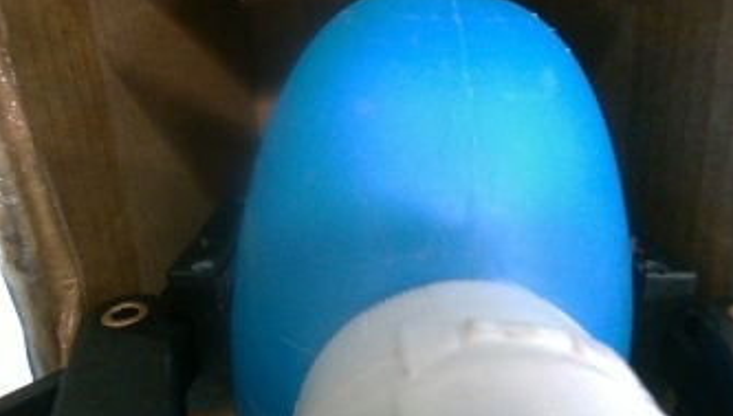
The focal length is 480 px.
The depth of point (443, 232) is 6.5 cm.
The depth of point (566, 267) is 6.9 cm.
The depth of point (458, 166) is 6.5 cm.
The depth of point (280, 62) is 20.0 cm.
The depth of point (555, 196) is 6.8 cm.
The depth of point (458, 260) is 6.5 cm.
